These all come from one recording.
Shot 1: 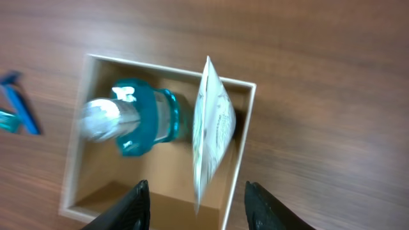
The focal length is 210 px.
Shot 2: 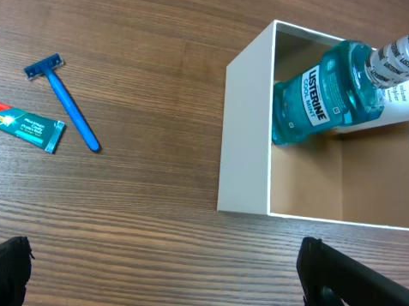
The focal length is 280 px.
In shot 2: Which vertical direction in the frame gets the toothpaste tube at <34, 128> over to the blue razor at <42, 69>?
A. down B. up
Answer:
B. up
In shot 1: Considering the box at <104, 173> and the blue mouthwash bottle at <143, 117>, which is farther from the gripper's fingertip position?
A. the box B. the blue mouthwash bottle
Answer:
A. the box
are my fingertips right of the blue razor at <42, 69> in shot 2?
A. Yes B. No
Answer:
A. Yes
